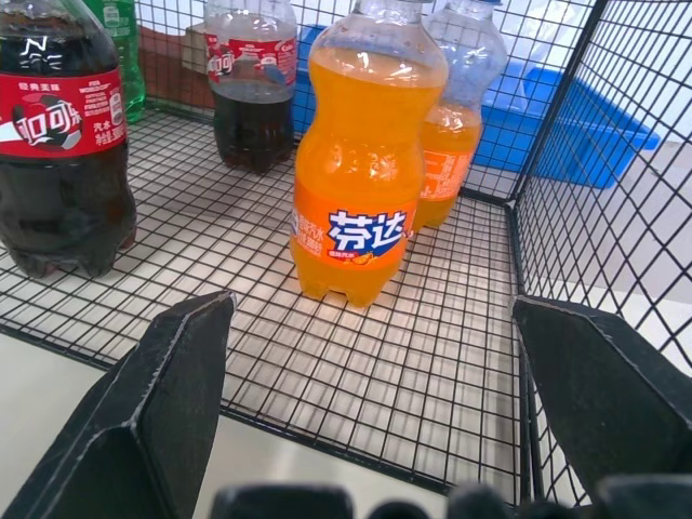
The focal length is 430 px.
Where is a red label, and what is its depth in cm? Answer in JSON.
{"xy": [54, 118], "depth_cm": 17.6}
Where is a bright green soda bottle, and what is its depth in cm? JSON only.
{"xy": [133, 81], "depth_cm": 35.7}
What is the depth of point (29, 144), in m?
0.176
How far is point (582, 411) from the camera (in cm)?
7.6
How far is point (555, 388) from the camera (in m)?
0.085
